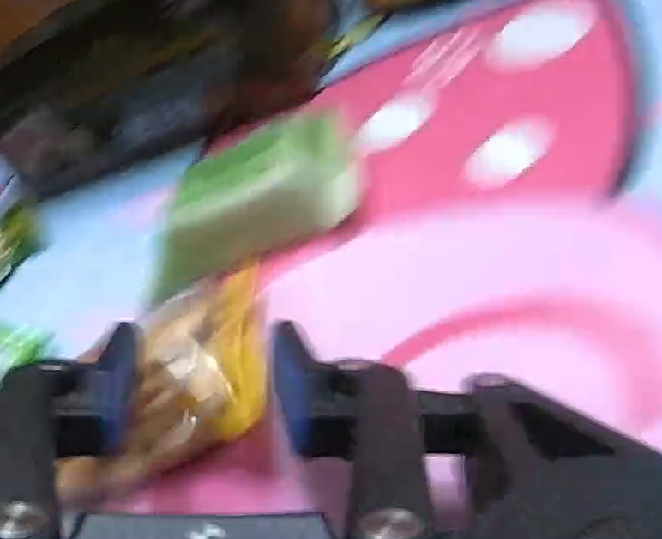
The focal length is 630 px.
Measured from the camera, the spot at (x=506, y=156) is 0.199 meters away.
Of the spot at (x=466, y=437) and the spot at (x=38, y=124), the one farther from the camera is the spot at (x=38, y=124).
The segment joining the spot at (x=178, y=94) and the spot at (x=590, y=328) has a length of 0.227 meters.
